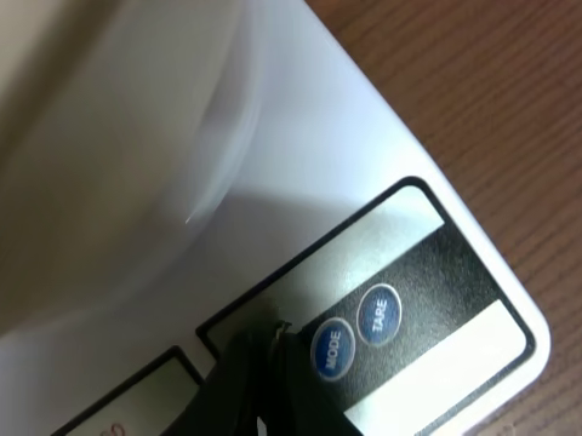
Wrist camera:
Going straight from pixel x=254, y=105 to the blue TARE button at pixel x=378, y=313 covers 6.1 centimeters.
The segment joining the blue MODE button at pixel x=332, y=349 and pixel x=176, y=70 has a length of 8.1 centimeters.
In camera coordinates, the blue MODE button at pixel x=332, y=349 has a depth of 9.8 centimeters.
